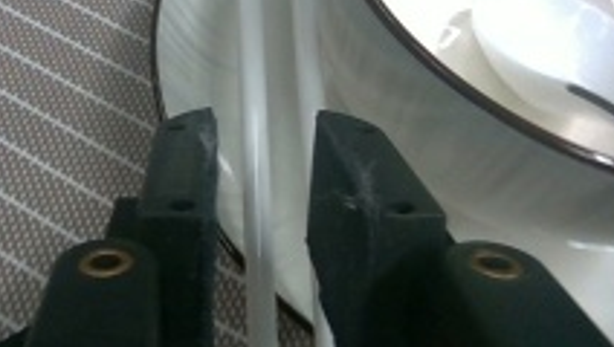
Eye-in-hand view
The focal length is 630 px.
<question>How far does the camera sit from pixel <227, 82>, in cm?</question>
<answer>16.6</answer>
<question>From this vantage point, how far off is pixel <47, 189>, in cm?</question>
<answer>15.8</answer>
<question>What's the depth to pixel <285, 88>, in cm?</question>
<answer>16.5</answer>
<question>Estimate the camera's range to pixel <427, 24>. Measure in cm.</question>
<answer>16.9</answer>
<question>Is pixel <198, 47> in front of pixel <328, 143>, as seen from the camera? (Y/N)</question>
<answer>N.</answer>
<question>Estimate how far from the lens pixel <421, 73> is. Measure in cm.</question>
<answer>10.9</answer>
